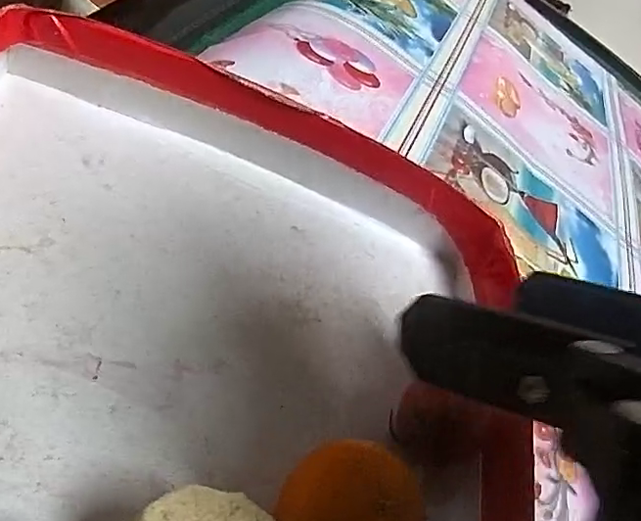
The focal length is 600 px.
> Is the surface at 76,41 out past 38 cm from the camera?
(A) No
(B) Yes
(A)
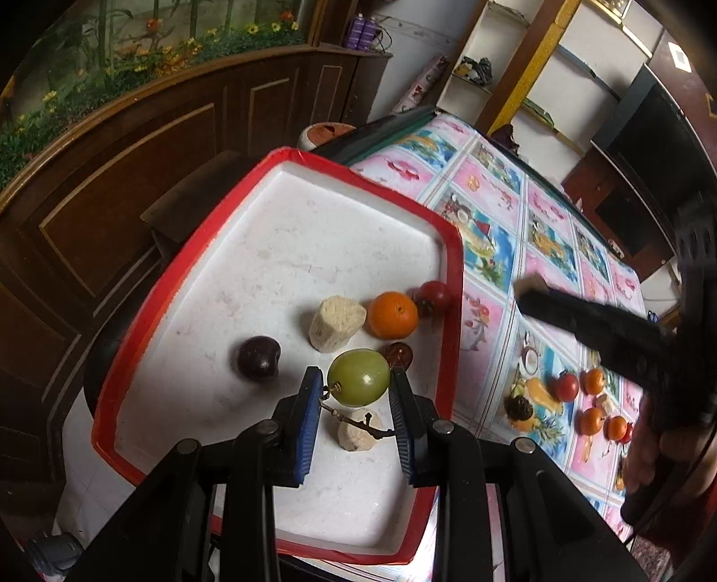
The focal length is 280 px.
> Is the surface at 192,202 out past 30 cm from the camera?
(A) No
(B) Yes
(B)
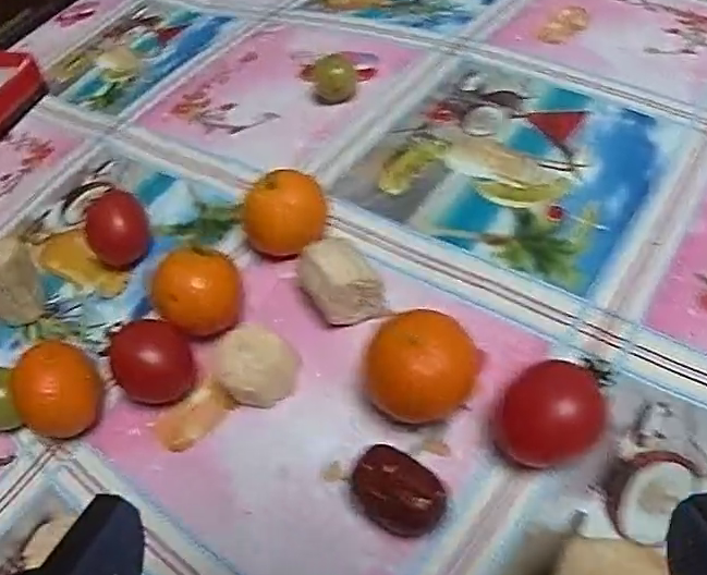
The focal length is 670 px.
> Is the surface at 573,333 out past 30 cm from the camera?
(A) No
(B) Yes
(A)
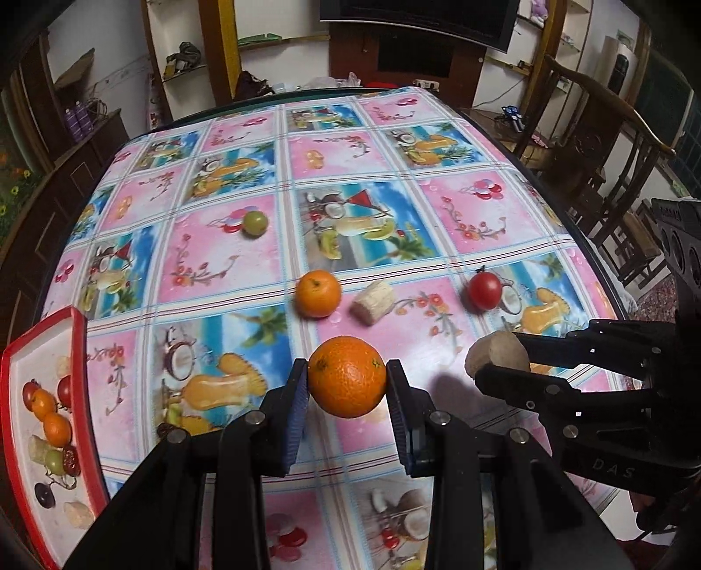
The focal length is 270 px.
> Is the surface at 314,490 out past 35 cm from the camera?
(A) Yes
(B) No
(B)
